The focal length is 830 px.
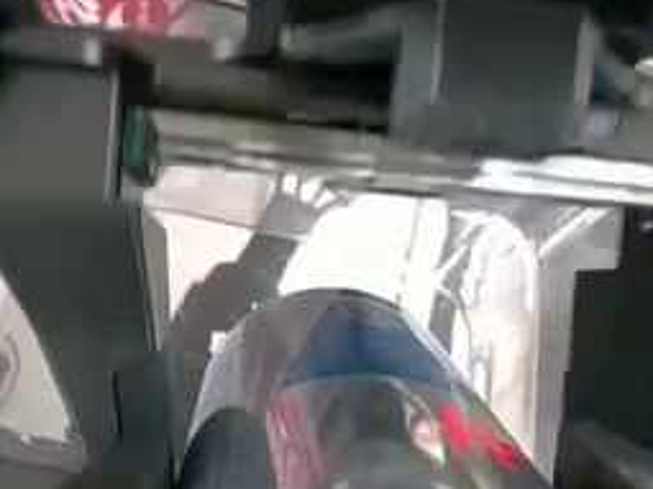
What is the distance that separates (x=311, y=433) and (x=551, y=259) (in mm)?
312

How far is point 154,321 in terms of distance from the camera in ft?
0.36

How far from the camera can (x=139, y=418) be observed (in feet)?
0.37

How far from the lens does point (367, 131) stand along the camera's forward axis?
0.12 m

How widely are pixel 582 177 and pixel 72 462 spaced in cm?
23.8

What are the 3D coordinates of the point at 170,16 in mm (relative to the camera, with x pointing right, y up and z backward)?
(-60, 85, -320)

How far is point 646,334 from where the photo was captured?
144mm

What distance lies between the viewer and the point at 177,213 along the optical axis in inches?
13.92

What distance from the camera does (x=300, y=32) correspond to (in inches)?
4.47

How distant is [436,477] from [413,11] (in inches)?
2.14

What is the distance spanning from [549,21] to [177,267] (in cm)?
25.9

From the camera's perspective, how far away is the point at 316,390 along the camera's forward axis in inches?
3.83

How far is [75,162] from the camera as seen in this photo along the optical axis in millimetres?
97

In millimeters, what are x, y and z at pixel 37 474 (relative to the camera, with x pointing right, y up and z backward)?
(-108, -86, -297)

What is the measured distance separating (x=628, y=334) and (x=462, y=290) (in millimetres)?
216

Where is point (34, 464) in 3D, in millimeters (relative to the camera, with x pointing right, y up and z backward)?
(-109, -82, -298)

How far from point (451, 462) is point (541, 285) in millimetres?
303

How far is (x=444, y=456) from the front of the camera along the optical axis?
0.08 m

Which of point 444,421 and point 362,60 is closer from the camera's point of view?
point 444,421
